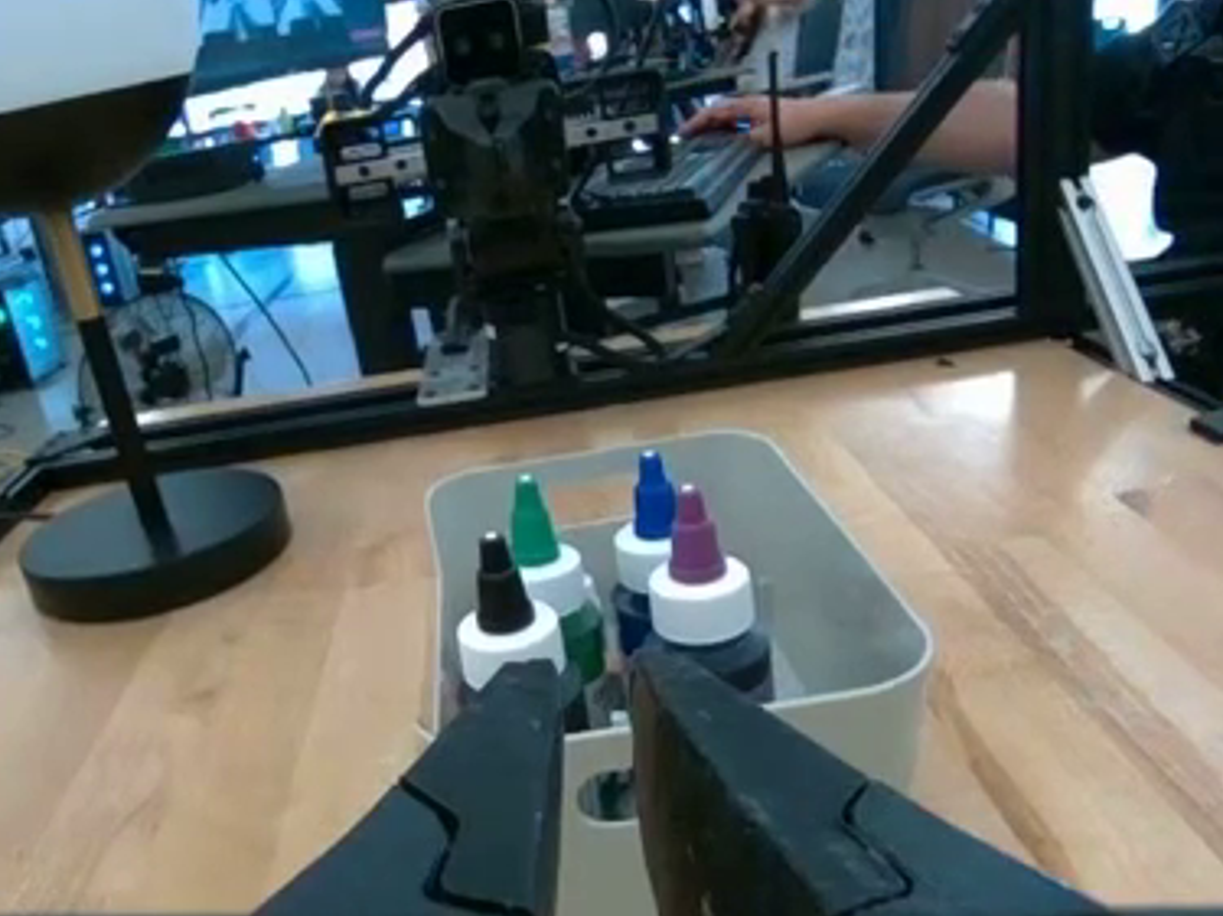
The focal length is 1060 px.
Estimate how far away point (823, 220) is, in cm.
72.9
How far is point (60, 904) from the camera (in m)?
0.367
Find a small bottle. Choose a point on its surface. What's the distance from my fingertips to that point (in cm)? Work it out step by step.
Where the fingertips would meet: pixel (582, 682), depth ≈ 11.0 cm
Small bottle: pixel (706, 611), depth ≈ 28.1 cm
Ahead = object depth - fingertip depth = 28.1 - 11.0 = 17.1 cm
Right of the fingertips ≈ 4.9 cm
Down from the fingertips ≈ 1.1 cm
Straight-line distance = sqrt(ahead^2 + right^2 + down^2) = sqrt(17.1^2 + 4.9^2 + 1.1^2) = 17.8 cm
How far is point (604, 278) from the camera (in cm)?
101.4
